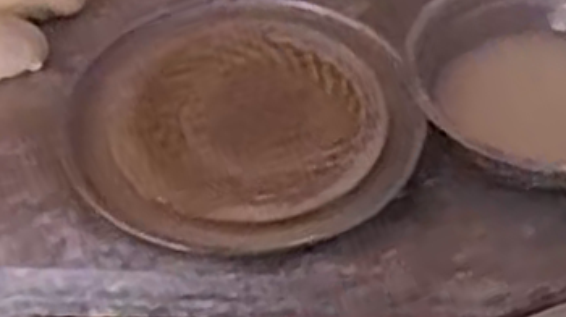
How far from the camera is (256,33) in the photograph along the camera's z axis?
79.5cm

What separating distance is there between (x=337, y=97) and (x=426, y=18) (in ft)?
0.294

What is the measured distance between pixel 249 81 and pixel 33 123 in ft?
0.489

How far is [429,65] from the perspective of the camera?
0.765m

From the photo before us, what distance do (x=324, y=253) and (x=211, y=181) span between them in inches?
3.38

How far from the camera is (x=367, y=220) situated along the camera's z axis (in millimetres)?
690

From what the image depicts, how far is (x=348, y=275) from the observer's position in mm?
685

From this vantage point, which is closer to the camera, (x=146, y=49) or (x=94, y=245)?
(x=94, y=245)

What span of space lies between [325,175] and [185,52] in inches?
5.85

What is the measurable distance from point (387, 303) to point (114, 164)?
0.197 meters

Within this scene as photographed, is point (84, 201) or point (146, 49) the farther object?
point (146, 49)

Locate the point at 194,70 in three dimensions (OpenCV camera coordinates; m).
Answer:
(-0.061, -0.061, 0.773)

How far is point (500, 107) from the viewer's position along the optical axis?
2.498 feet

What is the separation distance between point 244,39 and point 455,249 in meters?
0.220

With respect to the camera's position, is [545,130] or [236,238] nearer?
[236,238]

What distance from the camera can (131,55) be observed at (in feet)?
2.591

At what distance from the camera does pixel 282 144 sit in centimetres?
72.4

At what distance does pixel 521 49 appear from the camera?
0.772 m

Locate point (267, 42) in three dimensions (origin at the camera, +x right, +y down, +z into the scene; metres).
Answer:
(-0.011, -0.082, 0.787)

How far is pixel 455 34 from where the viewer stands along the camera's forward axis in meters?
0.771

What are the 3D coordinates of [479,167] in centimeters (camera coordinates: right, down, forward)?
(12.6, 0.6, 70.9)
